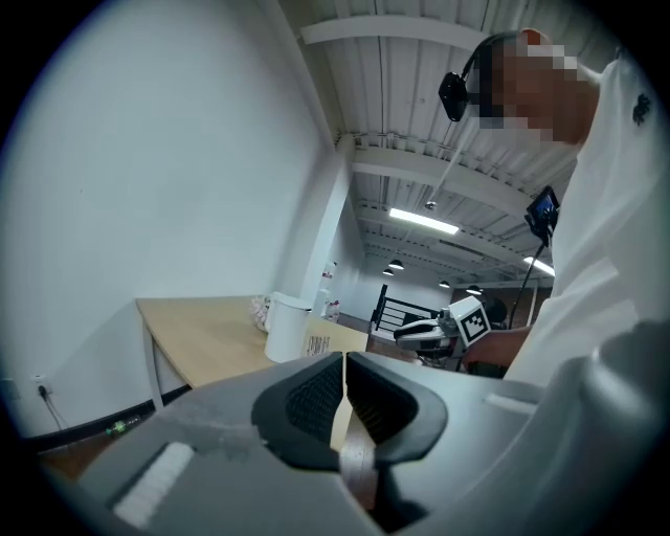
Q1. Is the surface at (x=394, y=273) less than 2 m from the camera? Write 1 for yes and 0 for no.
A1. 0

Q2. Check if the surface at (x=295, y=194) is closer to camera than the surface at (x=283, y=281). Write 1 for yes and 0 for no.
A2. 1

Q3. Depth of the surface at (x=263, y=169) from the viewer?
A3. ~0.96 m

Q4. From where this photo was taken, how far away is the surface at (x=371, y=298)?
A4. ~4.60 m

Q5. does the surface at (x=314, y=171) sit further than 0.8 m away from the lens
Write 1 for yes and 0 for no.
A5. 1

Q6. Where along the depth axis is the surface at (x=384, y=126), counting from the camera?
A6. ~1.48 m

